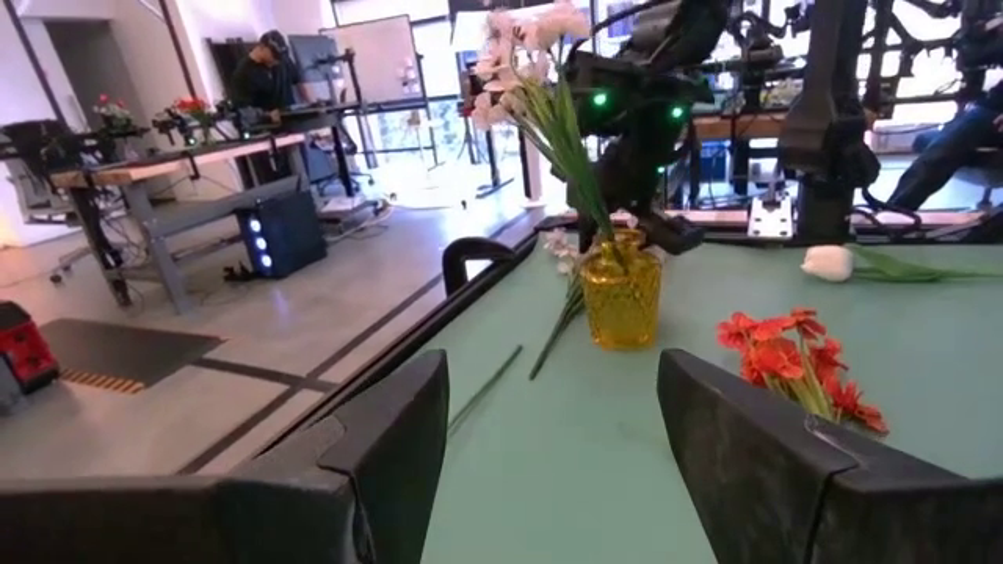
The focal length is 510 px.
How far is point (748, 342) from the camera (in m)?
0.376
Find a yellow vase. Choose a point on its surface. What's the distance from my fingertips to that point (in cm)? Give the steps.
Where the fingertips would meet: at (553, 375), depth: about 11.0 cm
Yellow vase: at (621, 289), depth: about 44.3 cm
Forward = object depth - fingertip depth = 44.3 - 11.0 = 33.3 cm
Right of the fingertips: about 9.0 cm
Down from the fingertips: about -1.7 cm
Distance = sqrt(forward^2 + right^2 + down^2) = sqrt(33.3^2 + 9.0^2 + (-1.7)^2) = 34.5 cm
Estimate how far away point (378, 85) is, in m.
5.139
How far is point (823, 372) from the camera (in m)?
0.358
